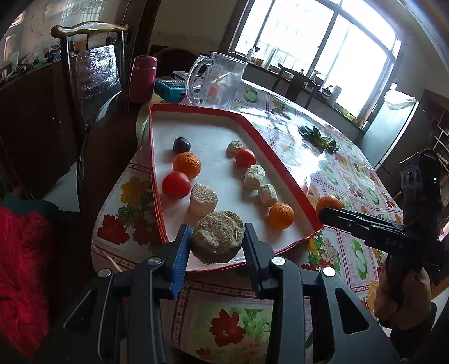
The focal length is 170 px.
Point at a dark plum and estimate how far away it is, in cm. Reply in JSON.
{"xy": [181, 144], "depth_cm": 24.4}
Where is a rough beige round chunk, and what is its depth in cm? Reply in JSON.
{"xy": [217, 238], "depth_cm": 10.3}
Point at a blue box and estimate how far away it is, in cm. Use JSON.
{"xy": [171, 90], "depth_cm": 36.0}
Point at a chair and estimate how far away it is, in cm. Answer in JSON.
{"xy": [92, 69], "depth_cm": 37.8}
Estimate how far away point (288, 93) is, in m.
1.356
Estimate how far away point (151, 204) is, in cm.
19.0
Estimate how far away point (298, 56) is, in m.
1.278
